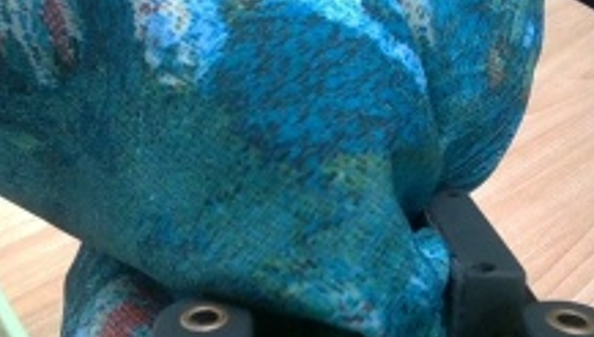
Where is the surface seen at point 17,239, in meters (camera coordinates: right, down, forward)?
(-0.162, 0.041, 0.341)

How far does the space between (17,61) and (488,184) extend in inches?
14.84

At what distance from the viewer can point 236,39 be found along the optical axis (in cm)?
7.1

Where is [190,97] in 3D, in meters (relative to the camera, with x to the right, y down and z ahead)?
(-0.013, -0.008, 0.071)

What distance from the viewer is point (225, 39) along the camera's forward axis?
71mm

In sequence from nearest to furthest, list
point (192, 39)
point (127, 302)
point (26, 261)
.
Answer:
point (192, 39)
point (127, 302)
point (26, 261)

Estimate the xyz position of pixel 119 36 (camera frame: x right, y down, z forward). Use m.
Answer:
(-0.021, -0.016, 0.073)

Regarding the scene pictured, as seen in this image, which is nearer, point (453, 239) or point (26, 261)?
point (453, 239)

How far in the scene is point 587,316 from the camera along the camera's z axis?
7.4 centimetres

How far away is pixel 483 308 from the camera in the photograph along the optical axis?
0.257 feet

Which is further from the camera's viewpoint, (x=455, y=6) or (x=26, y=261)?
(x=26, y=261)

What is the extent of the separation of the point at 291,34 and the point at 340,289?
3.2 cm

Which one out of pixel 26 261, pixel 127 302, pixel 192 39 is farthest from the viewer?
pixel 26 261

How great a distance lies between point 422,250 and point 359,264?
16 millimetres

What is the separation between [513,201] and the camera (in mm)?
405

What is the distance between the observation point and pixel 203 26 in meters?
0.071

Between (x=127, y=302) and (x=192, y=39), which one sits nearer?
(x=192, y=39)

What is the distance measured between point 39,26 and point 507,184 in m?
0.386

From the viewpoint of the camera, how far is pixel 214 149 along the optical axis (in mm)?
73

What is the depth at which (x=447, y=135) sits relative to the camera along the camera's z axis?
9.4 centimetres

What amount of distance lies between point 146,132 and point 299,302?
0.029m

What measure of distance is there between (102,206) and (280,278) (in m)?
0.028

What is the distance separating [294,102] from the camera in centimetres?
7.2
